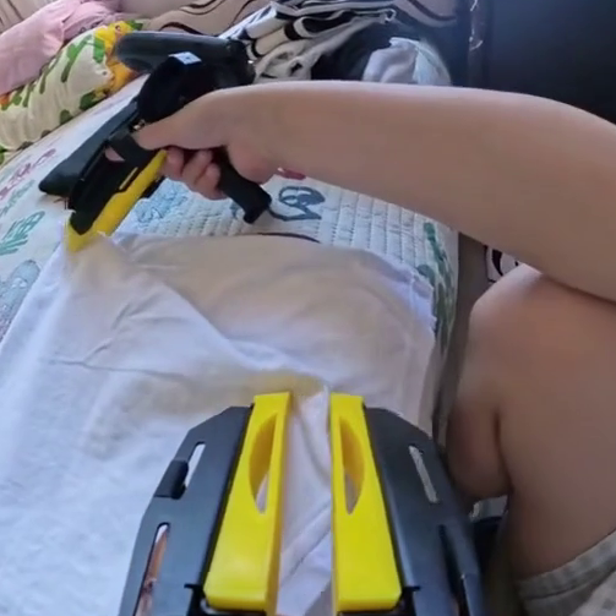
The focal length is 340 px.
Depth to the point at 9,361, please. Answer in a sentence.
Looking through the camera, the point at 9,361 is about 307 millimeters away.
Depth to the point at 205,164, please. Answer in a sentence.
Looking through the camera, the point at 205,164 is about 299 millimeters away.
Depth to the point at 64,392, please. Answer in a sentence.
Looking through the camera, the point at 64,392 is about 255 millimeters away.
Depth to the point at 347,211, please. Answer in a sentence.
Looking through the camera, the point at 347,211 is about 357 millimeters away.
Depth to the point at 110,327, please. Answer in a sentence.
Looking through the camera, the point at 110,327 is about 286 millimeters away.
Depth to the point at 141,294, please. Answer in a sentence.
Looking through the camera, the point at 141,294 is about 303 millimeters away.
